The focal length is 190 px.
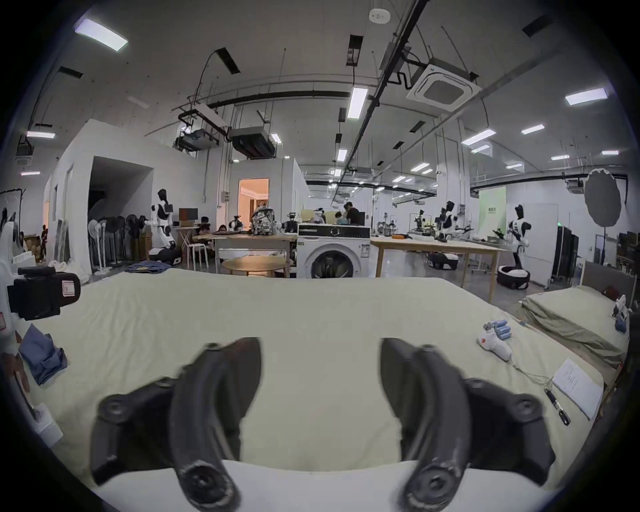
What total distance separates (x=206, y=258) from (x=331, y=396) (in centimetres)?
349.2

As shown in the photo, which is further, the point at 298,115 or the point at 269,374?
the point at 298,115

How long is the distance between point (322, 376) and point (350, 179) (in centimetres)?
893.2

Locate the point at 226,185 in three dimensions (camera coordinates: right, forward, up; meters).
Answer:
(-3.220, 5.730, 2.444)

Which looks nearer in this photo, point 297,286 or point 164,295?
point 164,295

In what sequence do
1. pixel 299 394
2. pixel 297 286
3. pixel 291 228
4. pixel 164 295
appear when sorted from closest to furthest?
1. pixel 299 394
2. pixel 164 295
3. pixel 297 286
4. pixel 291 228

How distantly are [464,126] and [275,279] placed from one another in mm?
8521

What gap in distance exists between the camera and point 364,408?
256 mm

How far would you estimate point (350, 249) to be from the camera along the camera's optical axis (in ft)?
4.844

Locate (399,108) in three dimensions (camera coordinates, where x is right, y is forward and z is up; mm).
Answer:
(2786, 4906, 5167)

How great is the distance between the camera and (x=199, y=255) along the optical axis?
3.319m

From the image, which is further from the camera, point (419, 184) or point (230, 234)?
point (419, 184)

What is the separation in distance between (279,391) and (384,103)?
736.4 centimetres

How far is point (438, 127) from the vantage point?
14.056 ft

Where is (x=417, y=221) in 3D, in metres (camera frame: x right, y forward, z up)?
(3.363, 5.922, 1.207)

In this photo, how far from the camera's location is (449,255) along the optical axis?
11.943 feet

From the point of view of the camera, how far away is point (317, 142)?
794.6cm

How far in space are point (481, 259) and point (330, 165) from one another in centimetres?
735.0

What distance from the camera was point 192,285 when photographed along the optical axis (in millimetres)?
767

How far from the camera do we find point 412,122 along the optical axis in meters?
5.760

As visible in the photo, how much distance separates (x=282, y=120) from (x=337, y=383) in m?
8.512

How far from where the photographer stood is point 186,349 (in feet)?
1.157

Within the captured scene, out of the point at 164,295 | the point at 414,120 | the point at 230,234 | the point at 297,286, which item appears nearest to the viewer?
the point at 164,295
